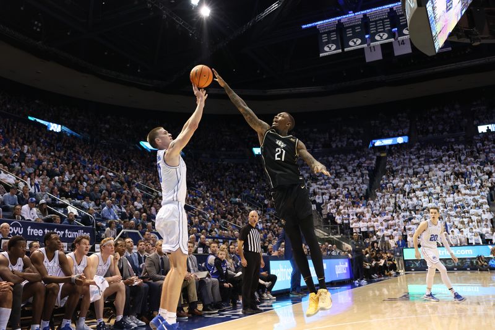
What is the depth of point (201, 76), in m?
4.680
